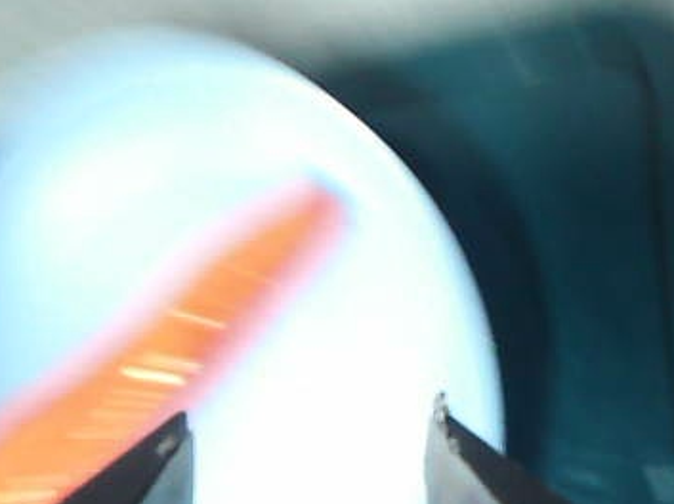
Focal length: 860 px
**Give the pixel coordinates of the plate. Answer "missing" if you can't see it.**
(67,195)

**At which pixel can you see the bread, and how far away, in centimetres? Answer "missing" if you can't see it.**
missing

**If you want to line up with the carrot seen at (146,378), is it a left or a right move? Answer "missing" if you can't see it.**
Left

